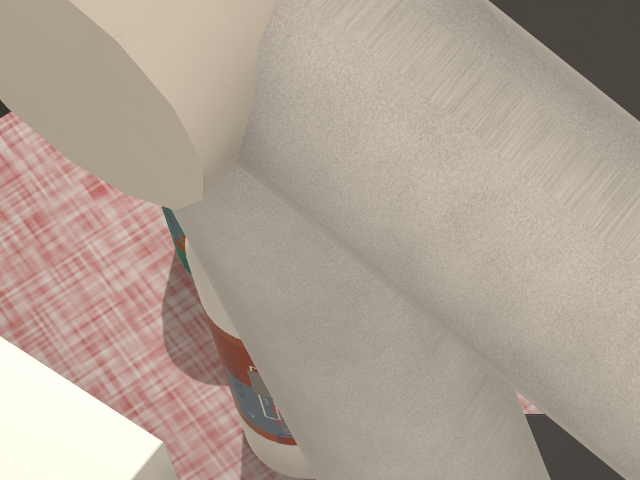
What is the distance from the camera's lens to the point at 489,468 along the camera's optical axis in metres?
0.884

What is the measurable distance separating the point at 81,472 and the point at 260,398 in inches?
4.27

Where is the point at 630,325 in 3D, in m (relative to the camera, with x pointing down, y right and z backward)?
(0.024, 0.085, -0.664)

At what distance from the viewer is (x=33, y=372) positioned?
50.53 inches

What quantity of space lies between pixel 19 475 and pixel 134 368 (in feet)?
0.358

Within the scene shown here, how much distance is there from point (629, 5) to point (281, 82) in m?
1.647

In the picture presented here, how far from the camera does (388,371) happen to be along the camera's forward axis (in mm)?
818

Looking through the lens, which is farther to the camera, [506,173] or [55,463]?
[55,463]

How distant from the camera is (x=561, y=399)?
0.684 m

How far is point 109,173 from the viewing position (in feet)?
2.390

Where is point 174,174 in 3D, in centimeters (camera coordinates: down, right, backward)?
(-1.9, -4.2, -69.3)

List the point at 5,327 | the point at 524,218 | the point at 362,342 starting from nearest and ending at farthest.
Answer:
the point at 524,218 < the point at 362,342 < the point at 5,327

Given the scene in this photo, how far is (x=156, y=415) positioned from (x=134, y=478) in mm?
75

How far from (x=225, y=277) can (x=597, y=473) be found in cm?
51.2

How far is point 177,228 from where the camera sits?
4.292 ft

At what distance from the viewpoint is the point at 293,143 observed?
2.227 ft

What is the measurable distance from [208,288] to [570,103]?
1.555 ft

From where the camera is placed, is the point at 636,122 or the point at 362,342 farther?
the point at 362,342

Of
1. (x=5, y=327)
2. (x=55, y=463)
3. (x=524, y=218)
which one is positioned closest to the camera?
(x=524, y=218)

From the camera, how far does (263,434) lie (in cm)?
125.3

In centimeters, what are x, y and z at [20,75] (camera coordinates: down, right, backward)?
(-4.9, -8.9, -71.3)

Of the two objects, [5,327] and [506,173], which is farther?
[5,327]

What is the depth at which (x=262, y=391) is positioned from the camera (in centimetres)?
120.3
